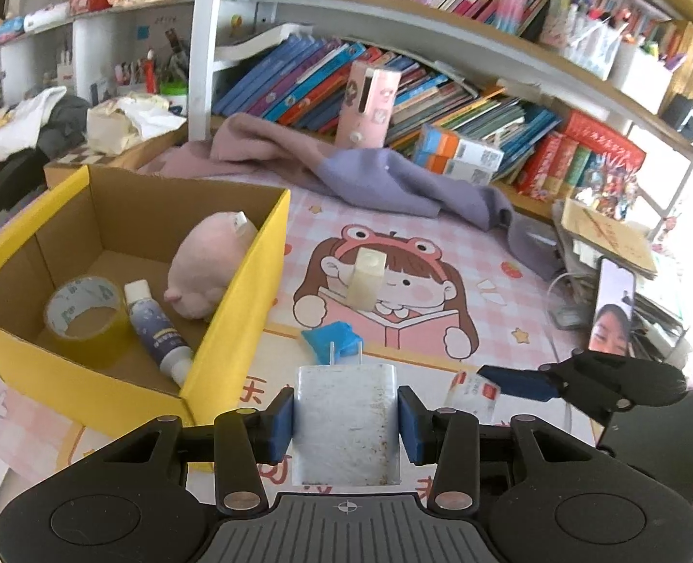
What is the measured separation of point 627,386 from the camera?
145mm

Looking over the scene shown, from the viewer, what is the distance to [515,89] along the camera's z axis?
22.49 inches

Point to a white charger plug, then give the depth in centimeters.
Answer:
(347,438), 11.6 centimeters

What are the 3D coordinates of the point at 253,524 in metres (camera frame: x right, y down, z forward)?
(-0.016, 0.041, 0.050)

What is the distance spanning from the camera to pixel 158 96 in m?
0.485

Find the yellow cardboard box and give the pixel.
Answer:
[232,332]

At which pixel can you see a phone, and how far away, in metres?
(612, 308), 0.397 metres

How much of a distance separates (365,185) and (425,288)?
0.185 meters

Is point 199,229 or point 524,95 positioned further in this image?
point 524,95

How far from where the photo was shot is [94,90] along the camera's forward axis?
651 mm

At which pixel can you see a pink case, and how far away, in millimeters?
[368, 105], 523 millimeters

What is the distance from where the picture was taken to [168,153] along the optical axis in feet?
1.904

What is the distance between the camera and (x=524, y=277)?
0.494 meters

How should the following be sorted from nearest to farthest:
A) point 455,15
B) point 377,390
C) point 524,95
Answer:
point 377,390 → point 455,15 → point 524,95

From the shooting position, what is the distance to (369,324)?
367 millimetres

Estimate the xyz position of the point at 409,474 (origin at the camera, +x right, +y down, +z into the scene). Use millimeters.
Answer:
(50, 151, 253)

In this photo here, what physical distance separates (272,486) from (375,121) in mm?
529

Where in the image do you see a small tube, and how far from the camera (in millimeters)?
(157, 337), 265 millimeters

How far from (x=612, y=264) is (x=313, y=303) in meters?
0.423

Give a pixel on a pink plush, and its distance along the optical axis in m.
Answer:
[208,274], 0.277 m

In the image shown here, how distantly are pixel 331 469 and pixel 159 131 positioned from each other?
1.689 feet

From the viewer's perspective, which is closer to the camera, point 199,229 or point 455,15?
point 199,229

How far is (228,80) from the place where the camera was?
0.610 m
